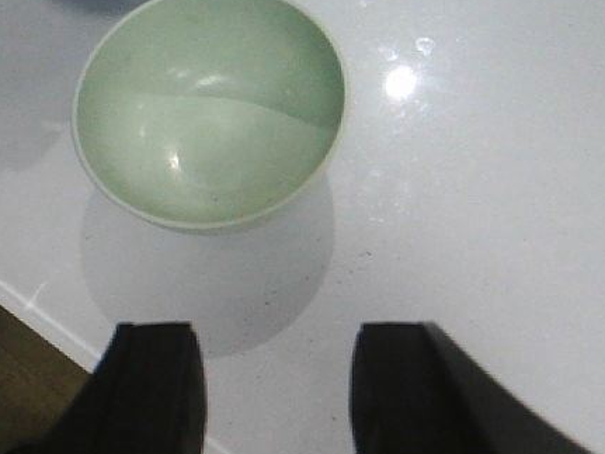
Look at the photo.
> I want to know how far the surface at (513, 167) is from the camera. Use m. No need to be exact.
0.37 m
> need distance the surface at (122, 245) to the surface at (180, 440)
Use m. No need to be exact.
0.29 m
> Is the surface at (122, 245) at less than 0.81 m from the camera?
Yes
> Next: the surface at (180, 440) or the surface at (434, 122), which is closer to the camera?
The surface at (180, 440)
